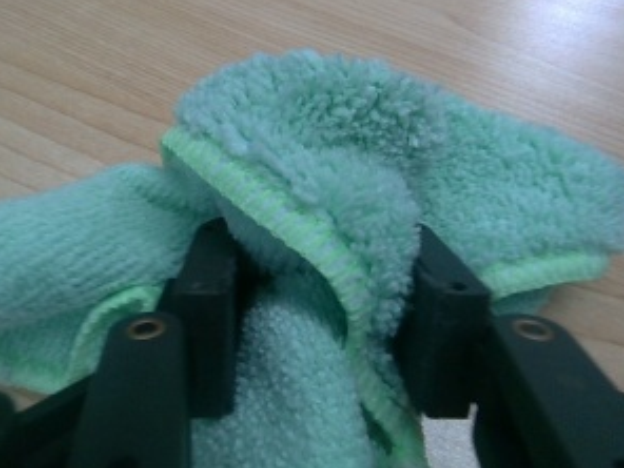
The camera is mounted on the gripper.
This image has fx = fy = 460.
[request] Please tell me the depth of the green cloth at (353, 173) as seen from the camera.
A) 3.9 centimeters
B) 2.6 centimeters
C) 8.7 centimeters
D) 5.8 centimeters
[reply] C)
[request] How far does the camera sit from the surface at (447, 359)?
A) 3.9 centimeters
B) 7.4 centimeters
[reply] B)
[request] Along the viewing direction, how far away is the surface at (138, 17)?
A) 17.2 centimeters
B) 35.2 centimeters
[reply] A)
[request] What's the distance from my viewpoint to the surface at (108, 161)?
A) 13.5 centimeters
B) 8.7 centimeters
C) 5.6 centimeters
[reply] A)
